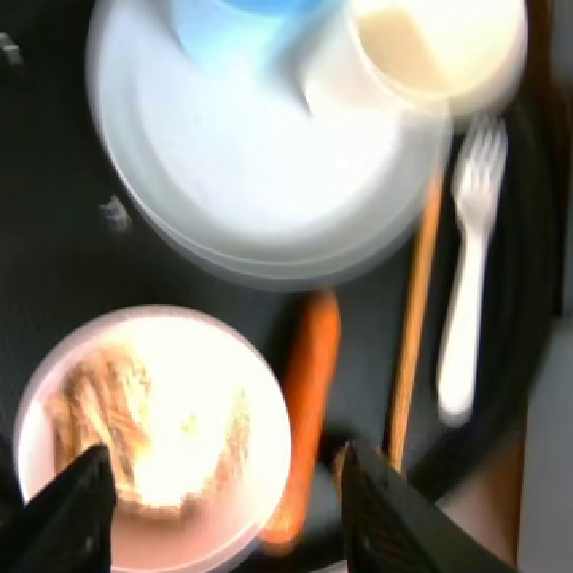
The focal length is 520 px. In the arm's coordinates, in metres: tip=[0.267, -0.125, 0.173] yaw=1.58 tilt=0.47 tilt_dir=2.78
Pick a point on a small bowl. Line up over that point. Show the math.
Small bowl: at (169, 333)
Going straight down, the gripper lands at: (171, 354)
Offset right in the image: about -0.002 m
Offset up in the image: about 0.010 m
Image right, in the arm's axes = (cos(yaw), sin(yaw)) = (cos(1.58), sin(1.58)) = (-0.009, 1.000)
Image up, in the arm's axes = (-sin(yaw), cos(yaw)) = (-1.000, -0.009)
Move = offset right * image right + offset up * image up = -0.002 * (-0.009, 1.000) + 0.010 * (-1.000, -0.009) = (-0.010, -0.002) m
Target = tip + move = (0.267, -0.125) + (-0.010, -0.002) = (0.257, -0.127) m
Distance to move = sqrt((-0.010)^2 + (-0.002)^2) = 0.010 m
Already lined up (within 0.02 m)? 0.010 < 0.02, so yes
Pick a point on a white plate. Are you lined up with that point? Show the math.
White plate: at (282, 190)
Going straight down, the gripper lands at: (171, 354)
Offset right in the image: about 0.062 m
Offset up in the image: about 0.083 m
Image right, in the arm's axes = (cos(yaw), sin(yaw)) = (cos(1.58), sin(1.58)) = (-0.009, 1.000)
Image up, in the arm's axes = (-sin(yaw), cos(yaw)) = (-1.000, -0.009)
Move = offset right * image right + offset up * image up = 0.062 * (-0.009, 1.000) + 0.083 * (-1.000, -0.009) = (-0.084, 0.061) m
Target = tip + move = (0.267, -0.125) + (-0.084, 0.061) = (0.183, -0.064) m
Distance to move = sqrt((-0.084)^2 + 0.061^2) = 0.104 m
Lined up (within 0.02 m)? 0.104 >= 0.02, so no
